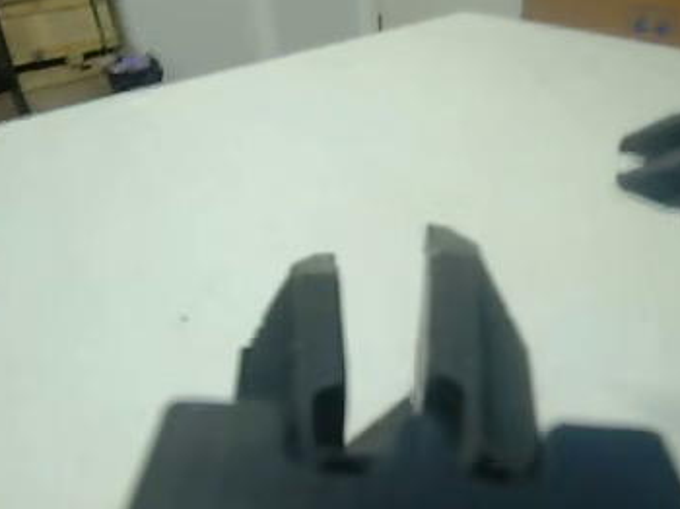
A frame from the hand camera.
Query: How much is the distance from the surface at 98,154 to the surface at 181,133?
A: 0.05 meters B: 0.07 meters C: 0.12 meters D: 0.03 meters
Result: B
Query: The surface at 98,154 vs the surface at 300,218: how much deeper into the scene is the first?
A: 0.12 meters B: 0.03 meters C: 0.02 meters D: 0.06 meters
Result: A
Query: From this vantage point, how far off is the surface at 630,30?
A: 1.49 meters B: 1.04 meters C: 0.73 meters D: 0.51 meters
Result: B
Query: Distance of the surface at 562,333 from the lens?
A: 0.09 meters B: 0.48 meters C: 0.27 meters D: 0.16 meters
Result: C
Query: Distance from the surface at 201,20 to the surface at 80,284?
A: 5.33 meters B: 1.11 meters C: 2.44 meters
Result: C
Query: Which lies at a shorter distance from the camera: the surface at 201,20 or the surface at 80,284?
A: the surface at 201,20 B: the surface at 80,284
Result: B
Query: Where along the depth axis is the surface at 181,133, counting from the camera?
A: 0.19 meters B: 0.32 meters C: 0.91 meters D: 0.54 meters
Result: D
